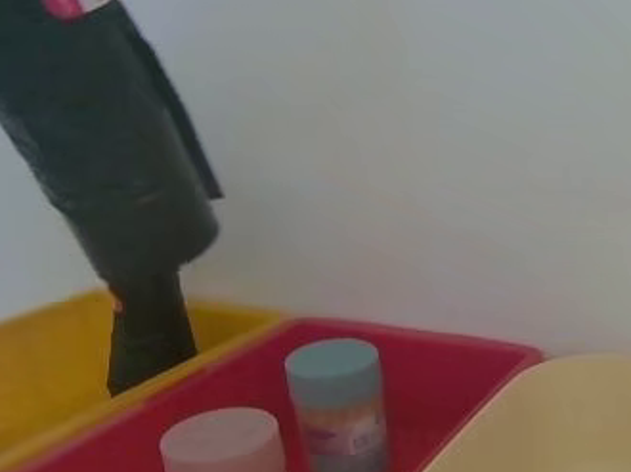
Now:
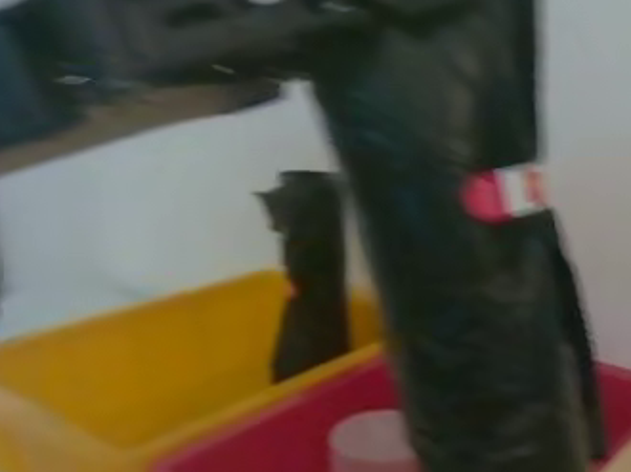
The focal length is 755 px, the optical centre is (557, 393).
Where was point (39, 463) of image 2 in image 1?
out of view
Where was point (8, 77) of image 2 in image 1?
out of view
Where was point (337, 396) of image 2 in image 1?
[176, 404]
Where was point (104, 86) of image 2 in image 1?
out of view
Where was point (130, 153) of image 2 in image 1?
out of view
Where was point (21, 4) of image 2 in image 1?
out of view
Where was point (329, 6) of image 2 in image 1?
out of view
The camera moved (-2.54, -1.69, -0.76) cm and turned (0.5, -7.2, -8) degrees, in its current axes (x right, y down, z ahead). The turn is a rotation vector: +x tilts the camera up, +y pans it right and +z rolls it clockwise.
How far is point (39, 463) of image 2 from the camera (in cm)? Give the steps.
Same point in image 1: out of view, so can't triangulate
Depth ≈ 38.8 cm
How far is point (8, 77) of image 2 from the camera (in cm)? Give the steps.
Same point in image 1: out of view, so can't triangulate
Depth ≈ 14.7 cm
